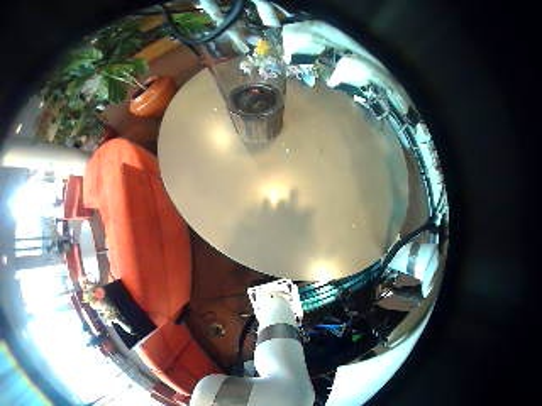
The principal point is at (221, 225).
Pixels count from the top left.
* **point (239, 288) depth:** 97.0 centimeters
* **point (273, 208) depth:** 25.5 centimeters
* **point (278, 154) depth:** 24.7 centimeters
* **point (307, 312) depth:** 29.0 centimeters
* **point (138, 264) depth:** 60.4 centimeters
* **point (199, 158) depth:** 30.6 centimeters
